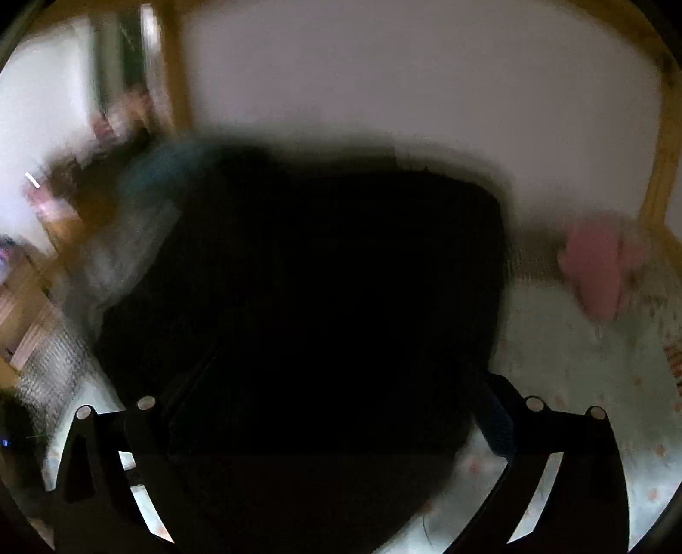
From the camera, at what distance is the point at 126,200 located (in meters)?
0.577

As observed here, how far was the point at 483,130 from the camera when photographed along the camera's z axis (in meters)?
0.551

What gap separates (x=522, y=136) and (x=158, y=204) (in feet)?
3.287

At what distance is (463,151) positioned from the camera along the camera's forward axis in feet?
2.006

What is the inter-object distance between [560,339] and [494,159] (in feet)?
1.629

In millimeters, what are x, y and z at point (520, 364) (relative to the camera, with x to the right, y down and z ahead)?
(346, 170, 405)

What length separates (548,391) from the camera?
35.0 cm

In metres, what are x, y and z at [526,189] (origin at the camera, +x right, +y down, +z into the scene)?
(0.541, -0.255, 0.605)

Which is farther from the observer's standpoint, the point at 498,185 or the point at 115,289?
the point at 498,185

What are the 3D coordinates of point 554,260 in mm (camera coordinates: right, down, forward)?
(645, -48, 606)

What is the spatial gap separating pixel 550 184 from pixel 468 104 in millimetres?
336

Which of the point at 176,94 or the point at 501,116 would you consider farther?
the point at 176,94

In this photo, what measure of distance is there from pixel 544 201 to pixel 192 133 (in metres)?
1.285

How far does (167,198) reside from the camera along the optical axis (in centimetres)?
56.7

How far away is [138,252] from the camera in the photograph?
0.509 metres

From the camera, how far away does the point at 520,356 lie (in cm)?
41.6

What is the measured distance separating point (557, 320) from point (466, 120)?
55.2 centimetres

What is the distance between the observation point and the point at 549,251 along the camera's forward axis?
63.6 centimetres

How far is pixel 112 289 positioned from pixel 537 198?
3.825 feet

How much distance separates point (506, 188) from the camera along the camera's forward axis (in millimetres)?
629

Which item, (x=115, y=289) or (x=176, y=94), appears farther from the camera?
(x=176, y=94)
